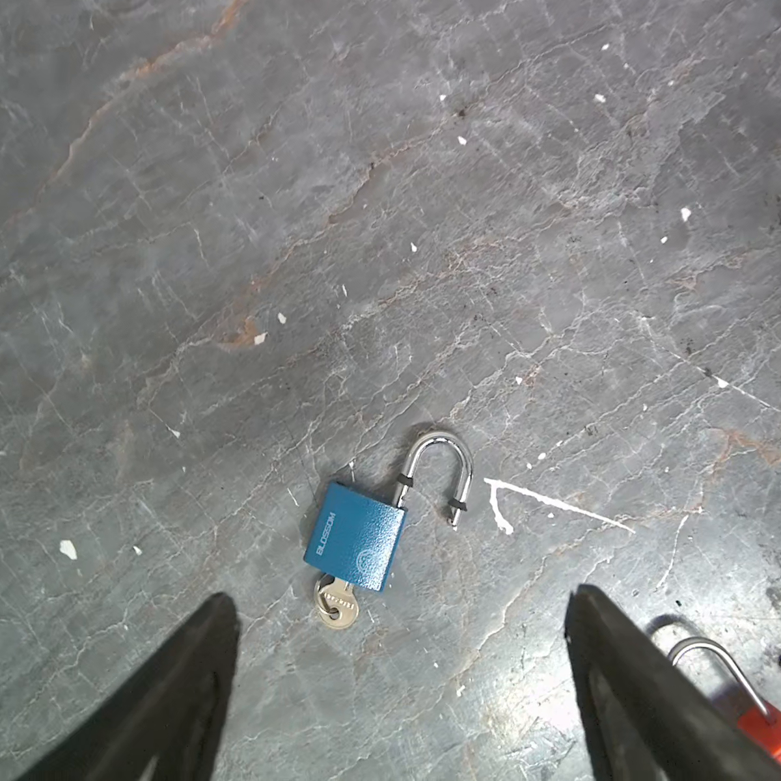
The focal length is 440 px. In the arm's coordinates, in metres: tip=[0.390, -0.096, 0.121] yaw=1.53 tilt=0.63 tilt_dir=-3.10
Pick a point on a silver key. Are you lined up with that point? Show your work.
Silver key: at (337, 606)
Going straight down, the gripper lands at: (412, 530)
Error right in the image ≈ -0.035 m
Error up in the image ≈ -0.031 m
Image right, in the arm's axes = (cos(yaw), sin(yaw)) = (cos(1.53), sin(1.53)) = (0.041, 0.999)
Image up, in the arm's axes = (-sin(yaw), cos(yaw)) = (-0.999, 0.041)
Move = error right × image right + error up × image up = -0.035 × (0.041, 0.999) + (-0.031) × (-0.999, 0.041) = (0.030, -0.036) m
Goal = tip + move = (0.390, -0.096) + (0.030, -0.036) = (0.420, -0.132) m
Length of the move = √(0.030² + (-0.036)²) = 0.047 m
Lined up (within 0.02 m)? 0.047 ≥ 0.02, so no
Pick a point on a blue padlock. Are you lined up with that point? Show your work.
Blue padlock: at (355, 537)
Going straight down, the gripper lands at: (412, 530)
Error right in the image ≈ -0.024 m
Error up in the image ≈ -0.001 m
Image right, in the arm's axes = (cos(yaw), sin(yaw)) = (cos(1.53), sin(1.53)) = (0.041, 0.999)
Image up, in the arm's axes = (-sin(yaw), cos(yaw)) = (-0.999, 0.041)
Move = error right × image right + error up × image up = -0.024 × (0.041, 0.999) + (-0.001) × (-0.999, 0.041) = (0.000, -0.024) m
Goal = tip + move = (0.390, -0.096) + (0.000, -0.024) = (0.390, -0.120) m
Length of the move = √(0.000² + (-0.024)²) = 0.024 m
Lined up (within 0.02 m)? 0.024 ≥ 0.02, so no
